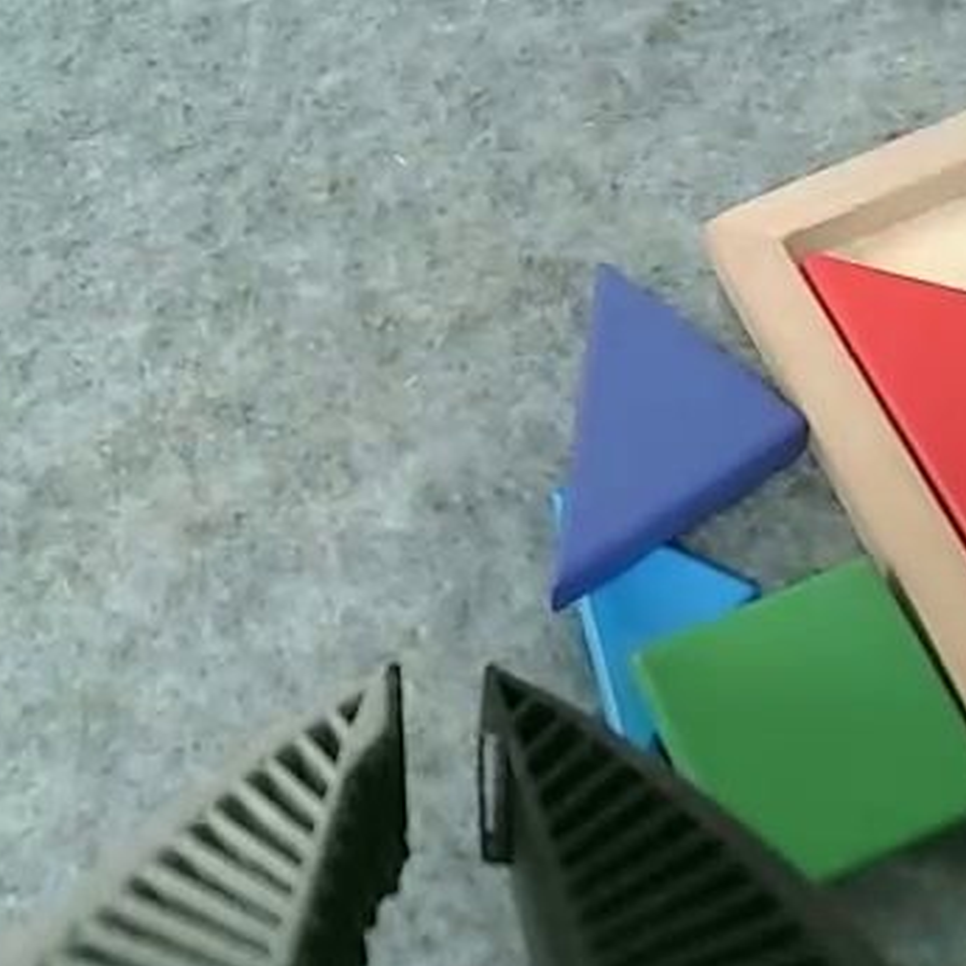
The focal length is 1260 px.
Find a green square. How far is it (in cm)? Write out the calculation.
Position in the image: (819, 718)
Edges: (759, 598), (872, 857)
Apparent size = sqrt((872 - 759)^2 + (857 - 598)^2) = 283 px
True size ≈ 3.6 cm
Depth = focal length * true size / apparent size = 1260 * 3.6 / 283 = 16.0 cm
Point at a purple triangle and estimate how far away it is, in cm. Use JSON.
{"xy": [665, 421], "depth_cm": 19.2}
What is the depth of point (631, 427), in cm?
19.2
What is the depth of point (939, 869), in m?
0.160
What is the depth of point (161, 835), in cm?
10.2
